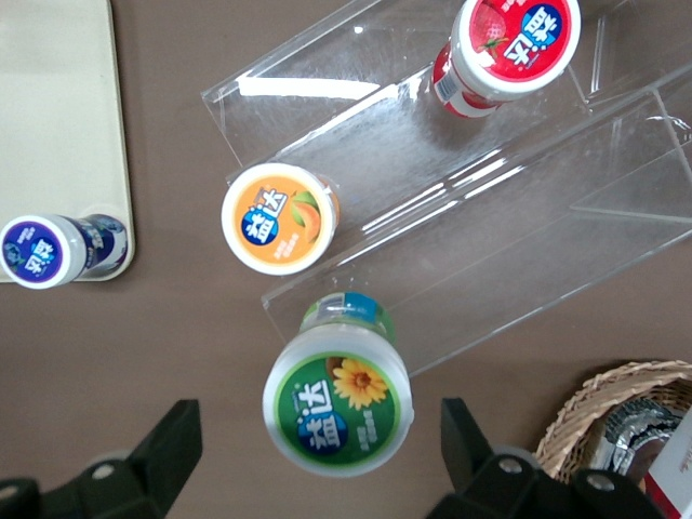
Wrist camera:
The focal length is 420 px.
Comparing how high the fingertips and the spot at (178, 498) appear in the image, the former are higher.
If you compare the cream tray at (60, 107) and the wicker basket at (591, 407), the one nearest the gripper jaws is the wicker basket.
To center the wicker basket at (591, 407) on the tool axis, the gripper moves 203 mm right and 87 mm down.
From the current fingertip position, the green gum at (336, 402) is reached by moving 5 mm right, 4 mm up and 8 mm back.
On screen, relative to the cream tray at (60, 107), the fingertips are lower.
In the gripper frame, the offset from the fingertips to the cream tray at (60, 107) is 248 mm left, 160 mm up and 230 mm forward.
